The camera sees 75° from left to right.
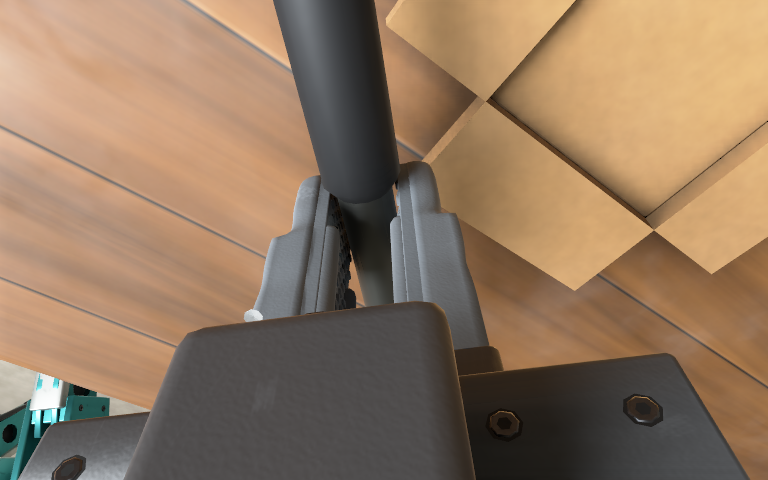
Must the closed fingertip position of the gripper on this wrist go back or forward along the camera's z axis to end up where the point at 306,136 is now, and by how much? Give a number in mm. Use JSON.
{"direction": "forward", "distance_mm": 31}

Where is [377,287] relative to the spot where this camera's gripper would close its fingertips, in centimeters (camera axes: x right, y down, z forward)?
(0.2, 2.5, -0.3)

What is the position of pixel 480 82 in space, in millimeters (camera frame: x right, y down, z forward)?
(31, -50, 159)

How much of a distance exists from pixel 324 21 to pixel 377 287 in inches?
3.13

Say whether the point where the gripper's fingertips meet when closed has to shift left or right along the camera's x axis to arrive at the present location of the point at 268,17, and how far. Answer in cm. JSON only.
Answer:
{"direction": "left", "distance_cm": 3.4}

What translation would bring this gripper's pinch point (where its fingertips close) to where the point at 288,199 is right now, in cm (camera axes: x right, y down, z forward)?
(-3.5, -0.6, 4.8)

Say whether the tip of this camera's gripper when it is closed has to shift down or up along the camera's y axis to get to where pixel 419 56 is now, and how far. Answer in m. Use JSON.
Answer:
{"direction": "up", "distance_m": 0.052}

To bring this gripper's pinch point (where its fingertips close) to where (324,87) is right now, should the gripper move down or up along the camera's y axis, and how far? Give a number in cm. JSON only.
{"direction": "up", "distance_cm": 2.4}

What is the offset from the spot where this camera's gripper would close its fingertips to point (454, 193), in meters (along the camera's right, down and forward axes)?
(0.030, -0.007, 0.027)

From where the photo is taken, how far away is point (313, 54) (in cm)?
10.8

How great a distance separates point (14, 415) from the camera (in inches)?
31.43

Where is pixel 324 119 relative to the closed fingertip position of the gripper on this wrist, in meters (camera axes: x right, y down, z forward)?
(-0.010, -0.018, -0.040)

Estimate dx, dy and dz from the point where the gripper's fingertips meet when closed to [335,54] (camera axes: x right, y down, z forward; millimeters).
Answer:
(-7, -29, -50)

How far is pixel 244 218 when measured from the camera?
212 mm

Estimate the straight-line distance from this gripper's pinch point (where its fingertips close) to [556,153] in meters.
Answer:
0.071

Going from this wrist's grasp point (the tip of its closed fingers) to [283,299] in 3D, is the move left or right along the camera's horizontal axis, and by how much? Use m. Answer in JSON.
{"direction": "left", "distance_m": 0.018}

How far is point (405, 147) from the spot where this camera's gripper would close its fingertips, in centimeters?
4.4

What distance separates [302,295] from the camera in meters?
0.108

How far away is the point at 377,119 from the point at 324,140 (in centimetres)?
1.4

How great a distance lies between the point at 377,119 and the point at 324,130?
1.3 centimetres
